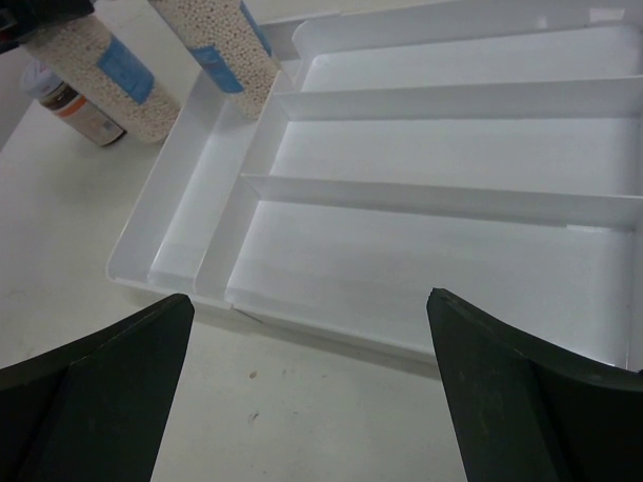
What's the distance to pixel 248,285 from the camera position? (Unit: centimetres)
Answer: 31.4 centimetres
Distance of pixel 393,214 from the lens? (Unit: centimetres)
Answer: 29.4 centimetres
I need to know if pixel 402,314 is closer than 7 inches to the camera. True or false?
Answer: false
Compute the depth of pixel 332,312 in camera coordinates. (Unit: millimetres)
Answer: 280 millimetres
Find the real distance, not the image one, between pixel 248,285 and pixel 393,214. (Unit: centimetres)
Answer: 12.0 centimetres
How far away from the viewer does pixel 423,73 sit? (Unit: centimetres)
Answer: 33.9 centimetres
